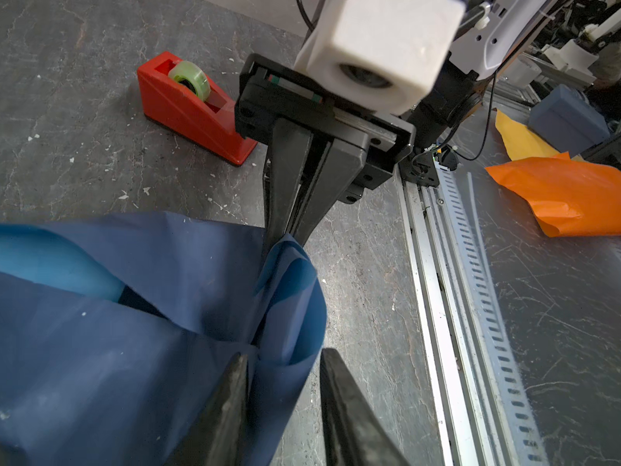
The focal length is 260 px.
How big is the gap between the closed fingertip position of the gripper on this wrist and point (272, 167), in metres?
0.09

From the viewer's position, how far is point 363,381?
278 mm

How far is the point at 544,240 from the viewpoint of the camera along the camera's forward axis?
0.51m

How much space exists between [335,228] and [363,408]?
29.5 cm

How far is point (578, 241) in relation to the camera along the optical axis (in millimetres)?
541

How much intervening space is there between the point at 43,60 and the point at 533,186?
838 mm

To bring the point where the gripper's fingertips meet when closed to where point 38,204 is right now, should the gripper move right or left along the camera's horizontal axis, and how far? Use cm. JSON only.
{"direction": "left", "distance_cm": 27.0}

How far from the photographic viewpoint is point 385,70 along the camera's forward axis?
0.212 feet

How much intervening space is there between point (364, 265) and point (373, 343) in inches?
3.51

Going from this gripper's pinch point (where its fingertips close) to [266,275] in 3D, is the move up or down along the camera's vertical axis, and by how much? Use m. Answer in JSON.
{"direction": "up", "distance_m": 0.026}

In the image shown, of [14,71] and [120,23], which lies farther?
[120,23]

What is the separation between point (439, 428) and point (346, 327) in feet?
0.41

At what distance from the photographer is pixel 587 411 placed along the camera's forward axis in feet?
1.18

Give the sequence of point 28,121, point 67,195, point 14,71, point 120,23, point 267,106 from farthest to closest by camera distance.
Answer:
point 120,23 → point 14,71 → point 28,121 → point 67,195 → point 267,106

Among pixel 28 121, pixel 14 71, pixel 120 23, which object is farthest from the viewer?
pixel 120 23

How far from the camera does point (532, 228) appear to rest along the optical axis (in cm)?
51.4

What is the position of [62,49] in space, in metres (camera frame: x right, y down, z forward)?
(-0.372, -0.257, 0.344)

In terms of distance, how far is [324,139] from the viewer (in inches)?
5.42

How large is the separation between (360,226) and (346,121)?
0.25 meters

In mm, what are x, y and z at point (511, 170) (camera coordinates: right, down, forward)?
(397, -118, 560)

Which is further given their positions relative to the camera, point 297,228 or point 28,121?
point 28,121

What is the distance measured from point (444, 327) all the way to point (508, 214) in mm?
290

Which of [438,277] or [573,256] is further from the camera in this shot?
[573,256]

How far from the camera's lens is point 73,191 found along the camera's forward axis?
0.848 feet

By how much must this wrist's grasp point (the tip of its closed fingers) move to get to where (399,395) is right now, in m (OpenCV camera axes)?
(0.100, 0.109, 0.189)

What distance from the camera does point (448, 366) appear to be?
323 mm

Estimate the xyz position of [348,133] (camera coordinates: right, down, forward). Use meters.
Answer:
(0.019, -0.049, 0.136)
